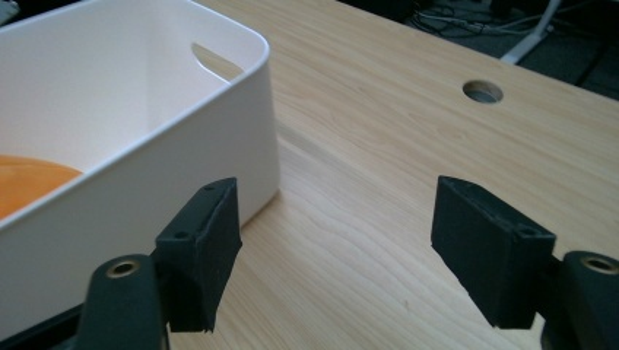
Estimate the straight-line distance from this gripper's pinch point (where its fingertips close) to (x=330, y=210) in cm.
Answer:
19.1

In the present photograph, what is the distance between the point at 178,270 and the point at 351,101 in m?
0.364

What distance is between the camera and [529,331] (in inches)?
9.11

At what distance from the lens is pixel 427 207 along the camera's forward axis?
0.991 feet

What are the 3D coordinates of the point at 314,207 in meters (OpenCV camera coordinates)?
(0.005, 0.032, 0.304)

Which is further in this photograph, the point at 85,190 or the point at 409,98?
the point at 409,98

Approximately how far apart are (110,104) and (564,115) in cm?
50.4

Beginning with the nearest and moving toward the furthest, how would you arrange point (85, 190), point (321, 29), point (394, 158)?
1. point (85, 190)
2. point (394, 158)
3. point (321, 29)

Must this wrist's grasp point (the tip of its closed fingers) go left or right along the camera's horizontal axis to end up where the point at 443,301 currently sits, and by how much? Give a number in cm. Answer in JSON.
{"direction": "right", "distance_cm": 9.6}

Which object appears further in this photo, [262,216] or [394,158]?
[394,158]

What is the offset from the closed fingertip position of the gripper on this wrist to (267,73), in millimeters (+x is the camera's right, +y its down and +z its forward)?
(-35, -72, 92)

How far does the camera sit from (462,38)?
170.5cm

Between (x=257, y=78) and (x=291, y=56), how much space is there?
0.296 meters

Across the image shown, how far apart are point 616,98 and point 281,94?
5.472 ft

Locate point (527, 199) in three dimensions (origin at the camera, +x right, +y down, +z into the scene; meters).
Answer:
(0.212, 0.024, 0.306)

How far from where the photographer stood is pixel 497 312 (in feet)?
0.232

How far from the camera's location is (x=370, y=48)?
47.7cm

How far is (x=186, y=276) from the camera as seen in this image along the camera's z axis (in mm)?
66

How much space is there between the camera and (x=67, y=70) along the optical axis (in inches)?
10.46

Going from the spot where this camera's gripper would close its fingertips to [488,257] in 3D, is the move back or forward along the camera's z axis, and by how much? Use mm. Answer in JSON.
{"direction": "back", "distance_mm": 39}

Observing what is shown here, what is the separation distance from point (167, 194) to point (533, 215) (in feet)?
1.031

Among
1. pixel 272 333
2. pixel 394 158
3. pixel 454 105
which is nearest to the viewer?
pixel 272 333

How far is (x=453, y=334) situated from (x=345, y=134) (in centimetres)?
22.0

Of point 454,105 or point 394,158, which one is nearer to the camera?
point 394,158

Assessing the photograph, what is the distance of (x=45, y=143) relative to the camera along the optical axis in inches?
11.00

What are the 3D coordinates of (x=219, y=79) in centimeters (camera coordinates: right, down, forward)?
(-8.2, -8.7, 29.0)

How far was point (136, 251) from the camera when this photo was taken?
193 mm
